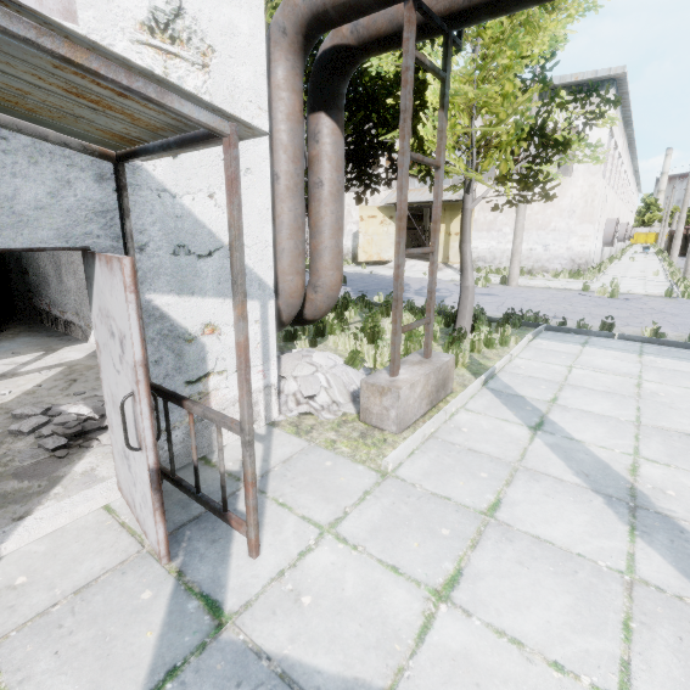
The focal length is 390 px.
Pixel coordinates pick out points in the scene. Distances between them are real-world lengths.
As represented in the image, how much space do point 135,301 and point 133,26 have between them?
2454mm

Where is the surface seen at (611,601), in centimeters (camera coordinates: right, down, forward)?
(180, 173, 275)

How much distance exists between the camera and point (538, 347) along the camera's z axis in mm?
8634

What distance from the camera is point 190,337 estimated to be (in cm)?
394

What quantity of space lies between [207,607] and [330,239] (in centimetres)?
502

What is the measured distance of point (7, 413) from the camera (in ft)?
16.5

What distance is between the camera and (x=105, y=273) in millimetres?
2557

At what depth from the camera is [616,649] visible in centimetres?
245

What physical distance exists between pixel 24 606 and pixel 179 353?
2148 mm

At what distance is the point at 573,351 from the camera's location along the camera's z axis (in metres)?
8.40

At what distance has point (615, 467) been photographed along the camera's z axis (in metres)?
4.27

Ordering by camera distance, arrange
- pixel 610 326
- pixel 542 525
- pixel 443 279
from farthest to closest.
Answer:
pixel 443 279 → pixel 610 326 → pixel 542 525

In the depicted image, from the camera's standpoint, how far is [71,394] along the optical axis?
561cm

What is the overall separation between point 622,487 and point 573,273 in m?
19.4

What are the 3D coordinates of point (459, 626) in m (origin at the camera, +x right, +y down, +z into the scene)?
(0.72, 1.78, 2.55)

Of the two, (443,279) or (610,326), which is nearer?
(610,326)

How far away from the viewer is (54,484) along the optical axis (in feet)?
11.9

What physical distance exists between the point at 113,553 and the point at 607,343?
9.89 m

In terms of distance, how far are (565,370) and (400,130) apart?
529cm

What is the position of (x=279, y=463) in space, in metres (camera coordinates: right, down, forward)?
(-0.72, 1.27, 4.23)

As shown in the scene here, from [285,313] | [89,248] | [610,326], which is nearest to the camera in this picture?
[89,248]

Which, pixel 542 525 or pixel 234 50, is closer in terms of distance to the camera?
pixel 542 525

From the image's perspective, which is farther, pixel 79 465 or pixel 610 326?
pixel 610 326
